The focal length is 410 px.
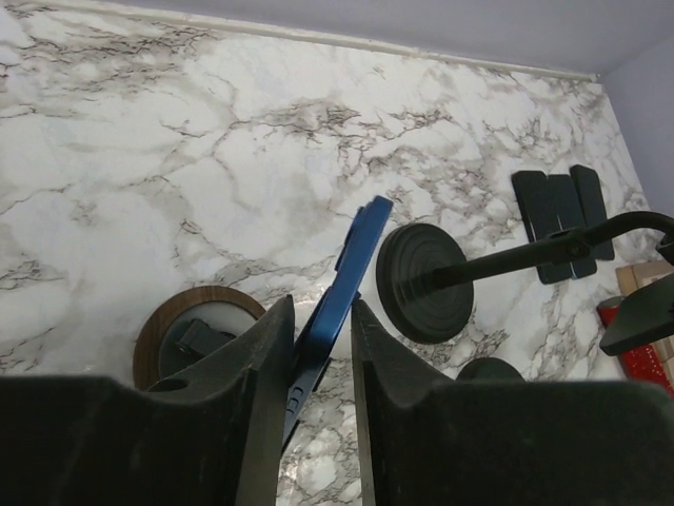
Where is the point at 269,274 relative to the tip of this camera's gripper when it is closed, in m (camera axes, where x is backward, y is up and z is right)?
(-0.152, 0.007, -0.045)

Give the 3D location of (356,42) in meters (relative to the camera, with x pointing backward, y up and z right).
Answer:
(-0.420, 0.220, 0.017)

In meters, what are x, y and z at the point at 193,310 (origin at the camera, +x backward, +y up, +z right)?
(-0.255, -0.032, -0.091)

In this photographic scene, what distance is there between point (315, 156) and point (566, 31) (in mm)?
460

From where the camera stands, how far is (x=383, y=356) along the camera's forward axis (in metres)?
0.09

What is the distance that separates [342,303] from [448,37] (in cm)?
47.8

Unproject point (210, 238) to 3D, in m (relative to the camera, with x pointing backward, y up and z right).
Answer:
(-0.282, 0.013, -0.089)

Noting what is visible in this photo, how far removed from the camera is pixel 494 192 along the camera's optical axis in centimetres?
49.1

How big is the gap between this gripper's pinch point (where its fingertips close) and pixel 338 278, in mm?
31

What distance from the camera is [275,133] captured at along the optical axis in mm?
333

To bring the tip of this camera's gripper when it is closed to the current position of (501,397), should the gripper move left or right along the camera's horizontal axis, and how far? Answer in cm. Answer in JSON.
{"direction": "right", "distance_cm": 2.0}

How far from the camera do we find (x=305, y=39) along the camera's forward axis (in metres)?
0.38

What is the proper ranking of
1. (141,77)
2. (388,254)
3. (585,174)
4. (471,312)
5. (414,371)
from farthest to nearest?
1. (585,174)
2. (471,312)
3. (388,254)
4. (141,77)
5. (414,371)

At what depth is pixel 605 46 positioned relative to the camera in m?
0.67

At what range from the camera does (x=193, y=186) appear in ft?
0.93

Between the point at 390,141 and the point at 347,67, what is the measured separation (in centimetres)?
8.2

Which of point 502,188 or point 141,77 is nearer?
point 141,77

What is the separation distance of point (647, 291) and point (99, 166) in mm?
366

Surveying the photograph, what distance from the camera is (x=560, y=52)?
63.5 centimetres

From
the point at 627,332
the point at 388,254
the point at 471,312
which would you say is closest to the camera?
the point at 627,332

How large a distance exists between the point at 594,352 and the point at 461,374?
0.883 feet

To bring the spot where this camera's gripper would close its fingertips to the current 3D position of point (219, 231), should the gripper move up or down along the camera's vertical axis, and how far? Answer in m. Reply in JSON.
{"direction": "up", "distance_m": 0.037}

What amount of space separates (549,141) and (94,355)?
2.056 feet

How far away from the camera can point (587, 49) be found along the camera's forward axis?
657 mm

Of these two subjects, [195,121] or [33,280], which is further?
[195,121]

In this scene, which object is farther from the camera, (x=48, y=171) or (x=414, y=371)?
(x=48, y=171)

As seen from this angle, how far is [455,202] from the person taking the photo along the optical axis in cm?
44.3
